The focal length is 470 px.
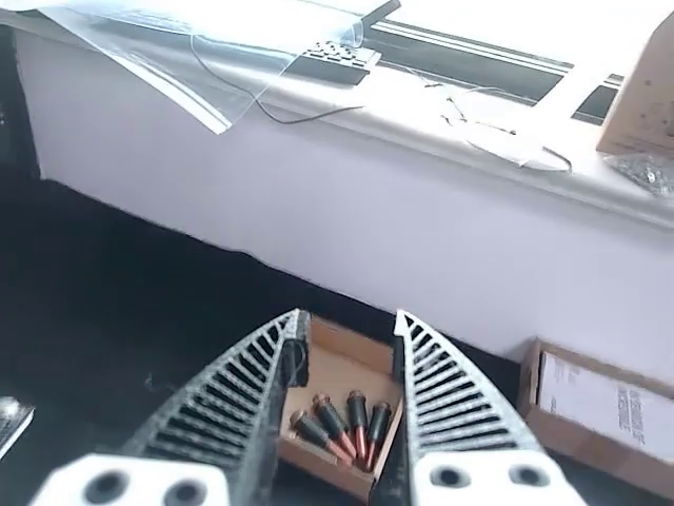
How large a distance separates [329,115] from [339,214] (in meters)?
0.149

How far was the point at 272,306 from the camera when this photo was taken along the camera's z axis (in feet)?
2.067

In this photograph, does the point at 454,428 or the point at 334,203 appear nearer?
the point at 454,428

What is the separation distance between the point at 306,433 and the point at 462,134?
342mm

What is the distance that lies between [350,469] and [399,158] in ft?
1.111

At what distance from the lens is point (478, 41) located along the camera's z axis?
648 millimetres

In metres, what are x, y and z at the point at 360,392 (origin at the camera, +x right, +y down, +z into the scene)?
(0.014, 0.155, 0.529)

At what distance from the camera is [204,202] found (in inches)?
28.10

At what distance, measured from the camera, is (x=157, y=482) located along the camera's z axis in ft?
0.238

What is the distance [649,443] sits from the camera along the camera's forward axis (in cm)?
48.5

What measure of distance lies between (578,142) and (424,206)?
17.8 cm

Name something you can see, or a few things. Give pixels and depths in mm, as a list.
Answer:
- white ledge (421, 111): 521 mm
- cardboard box (342, 370): 552 mm

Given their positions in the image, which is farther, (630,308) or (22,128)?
(22,128)

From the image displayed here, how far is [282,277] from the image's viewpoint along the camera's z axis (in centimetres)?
68.4

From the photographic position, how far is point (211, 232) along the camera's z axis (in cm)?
74.0

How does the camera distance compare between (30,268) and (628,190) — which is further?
(30,268)

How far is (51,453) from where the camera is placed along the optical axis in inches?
16.68

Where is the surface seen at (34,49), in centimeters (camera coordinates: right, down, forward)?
(-46.1, -29.9, 69.4)
